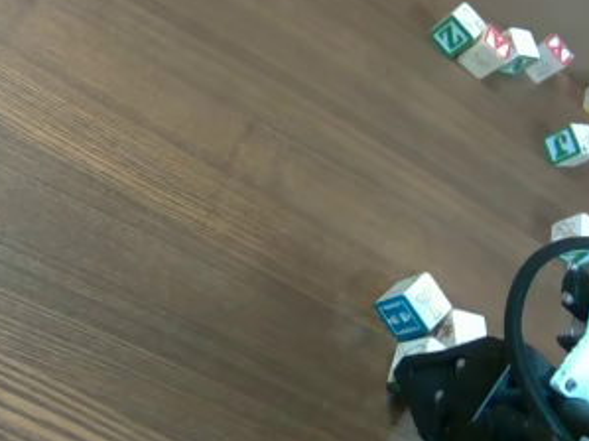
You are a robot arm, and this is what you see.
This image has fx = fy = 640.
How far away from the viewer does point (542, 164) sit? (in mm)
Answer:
The depth is 624 millimeters.
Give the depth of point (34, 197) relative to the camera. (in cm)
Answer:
Approximately 33.6 centimeters.
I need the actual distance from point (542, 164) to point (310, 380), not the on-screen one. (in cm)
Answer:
Around 34.3 centimeters.
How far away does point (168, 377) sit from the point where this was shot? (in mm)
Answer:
Estimated at 344 millimeters.
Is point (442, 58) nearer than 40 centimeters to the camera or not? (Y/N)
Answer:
N.
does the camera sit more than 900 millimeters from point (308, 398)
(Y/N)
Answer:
N.
